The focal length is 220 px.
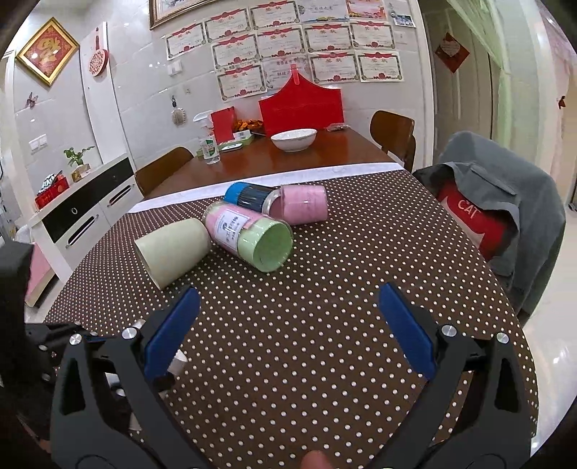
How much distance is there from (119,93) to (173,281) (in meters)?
1.66

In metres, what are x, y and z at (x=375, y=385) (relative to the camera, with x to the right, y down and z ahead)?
(0.072, 0.138, 0.141)

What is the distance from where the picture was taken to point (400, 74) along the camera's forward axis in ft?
3.28

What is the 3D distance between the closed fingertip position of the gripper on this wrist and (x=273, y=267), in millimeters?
152

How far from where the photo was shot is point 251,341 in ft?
0.66

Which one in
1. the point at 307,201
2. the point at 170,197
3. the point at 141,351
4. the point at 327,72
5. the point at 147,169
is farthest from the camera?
the point at 327,72

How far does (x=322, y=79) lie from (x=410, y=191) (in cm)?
101.5

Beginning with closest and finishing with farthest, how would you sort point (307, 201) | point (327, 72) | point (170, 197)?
point (307, 201), point (170, 197), point (327, 72)

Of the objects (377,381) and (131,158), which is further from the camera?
(131,158)

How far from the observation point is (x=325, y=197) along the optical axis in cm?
32.6

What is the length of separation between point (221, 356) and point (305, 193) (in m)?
0.25

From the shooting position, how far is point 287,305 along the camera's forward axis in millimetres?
235

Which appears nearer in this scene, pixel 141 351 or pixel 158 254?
pixel 141 351

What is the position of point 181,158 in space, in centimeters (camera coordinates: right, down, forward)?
(-57.0, -33.7, 103.8)

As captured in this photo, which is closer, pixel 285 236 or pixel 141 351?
pixel 141 351

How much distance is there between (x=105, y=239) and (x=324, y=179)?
1.988 feet

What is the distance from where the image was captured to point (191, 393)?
0.15 metres

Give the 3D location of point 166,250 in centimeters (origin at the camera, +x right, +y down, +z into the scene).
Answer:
(-16.3, 3.7, 25.9)

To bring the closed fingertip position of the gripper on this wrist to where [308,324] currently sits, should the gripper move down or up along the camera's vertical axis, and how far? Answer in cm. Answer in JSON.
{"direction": "down", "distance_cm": 6.7}

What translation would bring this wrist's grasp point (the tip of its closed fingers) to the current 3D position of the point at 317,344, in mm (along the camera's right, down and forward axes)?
(25, 79, 59)

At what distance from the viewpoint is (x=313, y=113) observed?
1.00 metres

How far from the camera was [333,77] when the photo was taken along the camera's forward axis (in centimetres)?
105.6

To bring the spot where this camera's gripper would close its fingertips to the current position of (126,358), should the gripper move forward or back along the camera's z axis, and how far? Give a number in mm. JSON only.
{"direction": "back", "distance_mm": 80}

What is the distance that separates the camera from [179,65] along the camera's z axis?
995mm

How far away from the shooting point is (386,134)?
89.1 cm

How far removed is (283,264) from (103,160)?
189.9 centimetres

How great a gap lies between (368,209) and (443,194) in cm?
36.2
